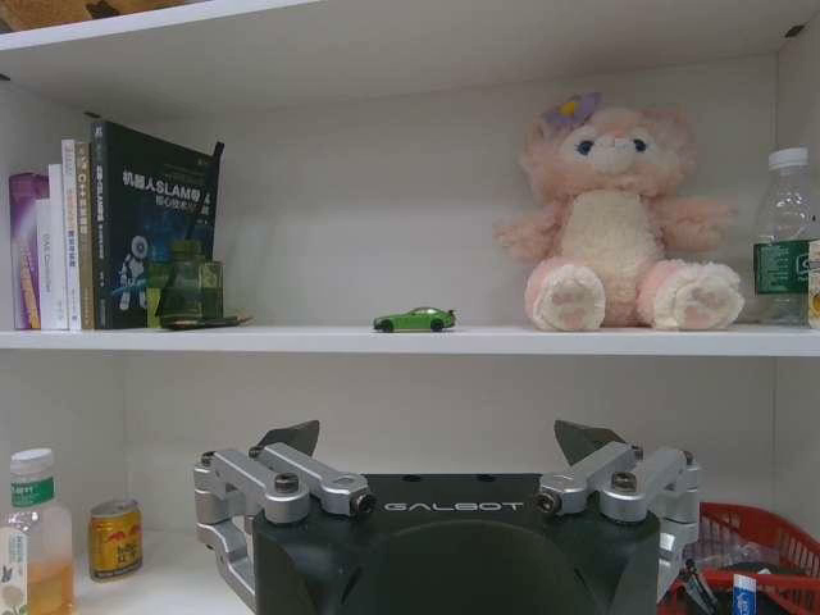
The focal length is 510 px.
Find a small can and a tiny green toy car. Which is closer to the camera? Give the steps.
Small can: at (115, 528), depth ≈ 68.3 cm
Tiny green toy car: at (423, 319), depth ≈ 49.4 cm
Compare the depths: 49.4 < 68.3
Closer: tiny green toy car
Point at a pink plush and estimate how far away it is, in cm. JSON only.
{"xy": [607, 167], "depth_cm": 53.5}
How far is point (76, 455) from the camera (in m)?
0.750
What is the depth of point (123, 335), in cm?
54.9
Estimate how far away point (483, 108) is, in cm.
68.6
